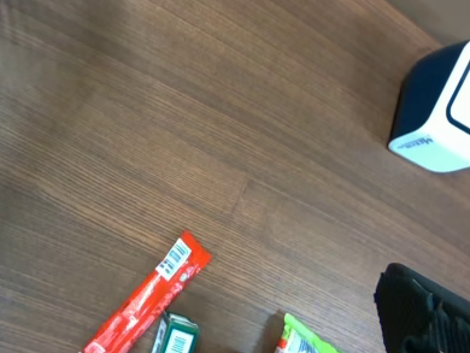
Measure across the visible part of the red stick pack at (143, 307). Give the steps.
Physical span ≈ 2.9 cm
Edges: (129, 295), (156, 319)
Span in pixels = sqrt((156 - 129)^2 + (319 - 295)^2) = 36 px
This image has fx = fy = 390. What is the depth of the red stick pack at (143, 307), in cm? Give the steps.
Distance from the camera = focal length * physical span / span in pixels = 390 * 2.9 / 36 = 31.4 cm
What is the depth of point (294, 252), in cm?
37.6
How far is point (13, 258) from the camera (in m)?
0.295
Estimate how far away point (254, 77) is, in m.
0.391
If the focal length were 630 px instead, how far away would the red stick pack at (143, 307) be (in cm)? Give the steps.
Distance from the camera = focal length * physical span / span in pixels = 630 * 2.9 / 36 = 50.8 cm
